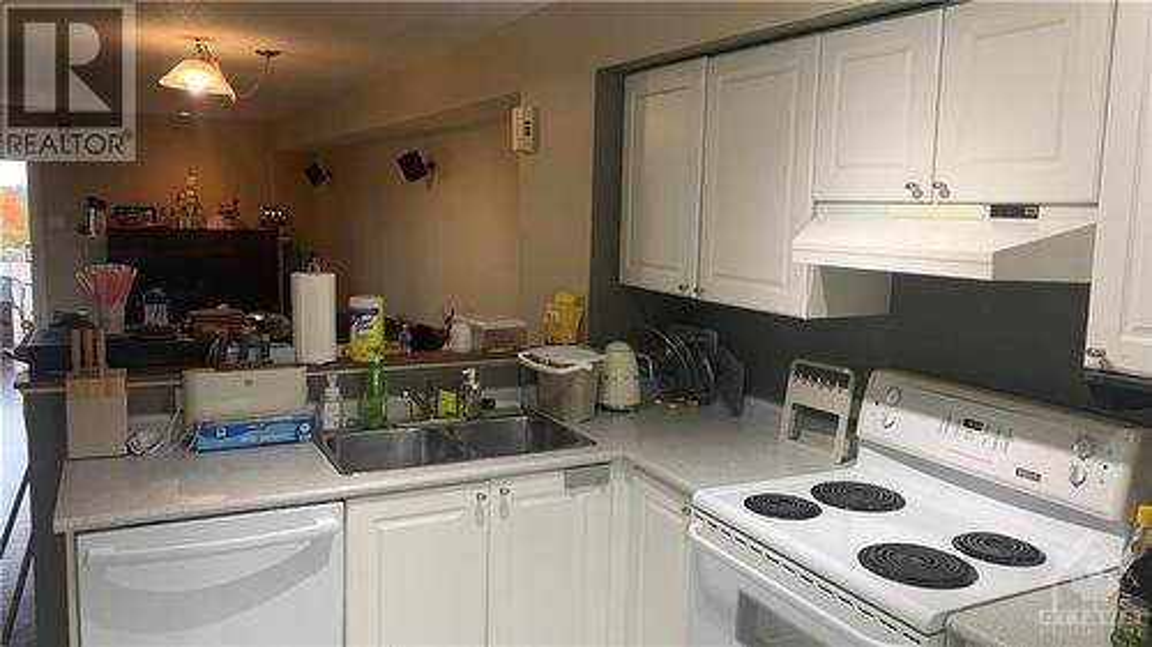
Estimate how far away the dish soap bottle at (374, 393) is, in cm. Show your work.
Endpoints: (375, 349), (375, 427)
True span ≈ 24.9 cm
Span in pixels = 427 - 349 = 78 px
Focal length ≈ 870 px
Depth = focal length · true span / span in pixels = 870 · 24.9 / 78 = 277.7 cm
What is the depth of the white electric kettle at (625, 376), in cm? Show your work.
Endpoints: (625, 341), (625, 411)
True span ≈ 24.5 cm
Span in pixels = 411 - 341 = 70 px
Depth = focal length · true span / span in pixels = 870 · 24.5 / 70 = 304.5 cm
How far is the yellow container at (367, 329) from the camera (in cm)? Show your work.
Endpoints: (367, 295), (366, 362)
True span ≈ 22.0 cm
Span in pixels = √((367 - 366)² + (362 - 295)²) = 67 px
Depth = focal length · true span / span in pixels = 870 · 22.0 / 67 = 285.7 cm
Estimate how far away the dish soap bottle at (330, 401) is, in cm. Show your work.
Endpoints: (332, 372), (332, 430)
True span ≈ 18.2 cm
Span in pixels = 430 - 372 = 58 px
Depth = focal length · true span / span in pixels = 870 · 18.2 / 58 = 273.0 cm
